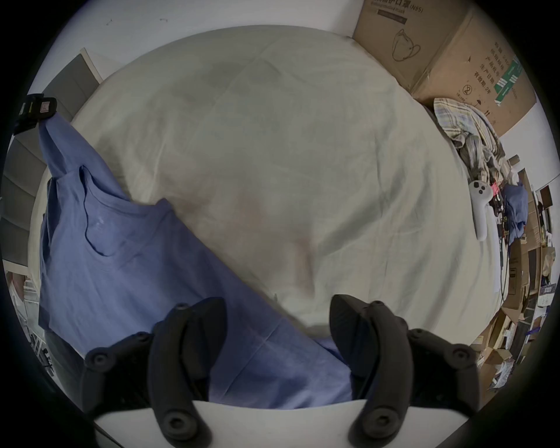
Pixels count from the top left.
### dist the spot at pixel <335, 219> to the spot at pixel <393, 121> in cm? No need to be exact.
~22 centimetres

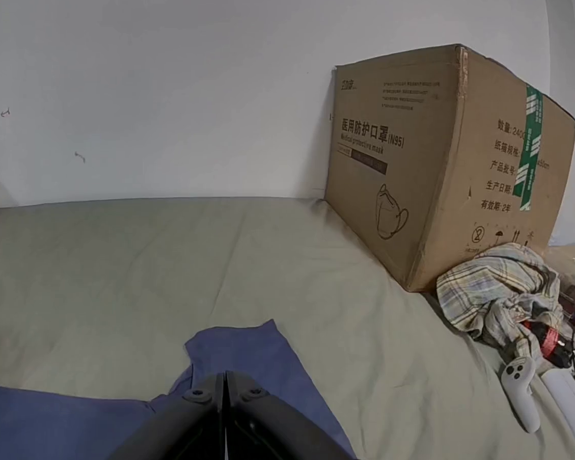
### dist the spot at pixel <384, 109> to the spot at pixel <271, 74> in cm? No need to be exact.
~44 centimetres

